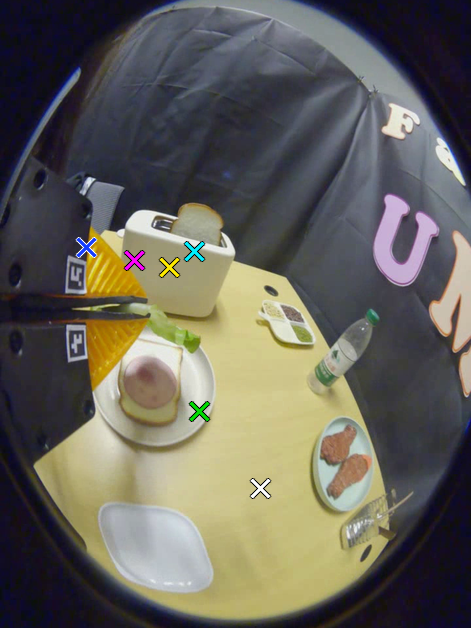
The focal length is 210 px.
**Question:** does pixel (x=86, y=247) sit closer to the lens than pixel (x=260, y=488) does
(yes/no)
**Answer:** Yes.

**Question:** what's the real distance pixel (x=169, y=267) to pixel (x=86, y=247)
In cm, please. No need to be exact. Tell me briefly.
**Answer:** 29 cm or so.

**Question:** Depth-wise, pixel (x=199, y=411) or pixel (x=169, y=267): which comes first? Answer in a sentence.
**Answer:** I'd say pixel (x=199, y=411).

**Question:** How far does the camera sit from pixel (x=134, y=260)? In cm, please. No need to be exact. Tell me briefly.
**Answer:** Looks like 32 cm.

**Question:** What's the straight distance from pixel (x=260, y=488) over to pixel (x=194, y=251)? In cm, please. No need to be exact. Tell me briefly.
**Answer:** Around 39 cm, point to point.

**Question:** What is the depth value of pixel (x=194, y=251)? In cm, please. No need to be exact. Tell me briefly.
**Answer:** Roughly 33 cm.

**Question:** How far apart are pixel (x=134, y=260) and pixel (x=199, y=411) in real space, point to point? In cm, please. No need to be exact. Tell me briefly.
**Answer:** Straight line: 27 cm.

